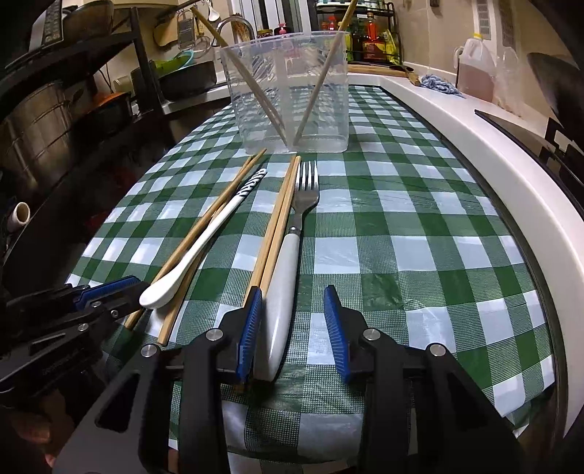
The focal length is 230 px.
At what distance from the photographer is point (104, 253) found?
0.621 ft

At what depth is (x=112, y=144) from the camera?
1.671 feet

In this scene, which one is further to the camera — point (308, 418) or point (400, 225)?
point (400, 225)

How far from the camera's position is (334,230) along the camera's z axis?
6.78 inches

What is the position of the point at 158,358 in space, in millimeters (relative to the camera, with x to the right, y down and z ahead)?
(-49, 44, 62)

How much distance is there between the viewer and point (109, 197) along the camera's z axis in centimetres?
58.2

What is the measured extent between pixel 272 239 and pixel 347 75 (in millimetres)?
203

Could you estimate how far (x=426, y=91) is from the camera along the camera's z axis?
35.7 centimetres

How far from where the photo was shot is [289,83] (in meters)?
0.213

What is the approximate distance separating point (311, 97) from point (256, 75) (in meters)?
0.070

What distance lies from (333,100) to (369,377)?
264mm

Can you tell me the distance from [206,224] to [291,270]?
100mm

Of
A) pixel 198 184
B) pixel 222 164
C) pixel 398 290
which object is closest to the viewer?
pixel 398 290

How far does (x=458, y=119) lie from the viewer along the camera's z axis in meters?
0.208

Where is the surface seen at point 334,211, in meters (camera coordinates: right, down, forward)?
(0.036, -0.023, 0.187)

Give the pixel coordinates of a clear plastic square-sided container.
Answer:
(288,88)

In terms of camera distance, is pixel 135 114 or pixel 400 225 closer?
pixel 400 225

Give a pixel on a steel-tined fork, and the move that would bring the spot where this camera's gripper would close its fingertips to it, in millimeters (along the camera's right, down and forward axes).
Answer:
[292, 255], offset (-1, -25, 21)

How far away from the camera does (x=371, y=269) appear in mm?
143
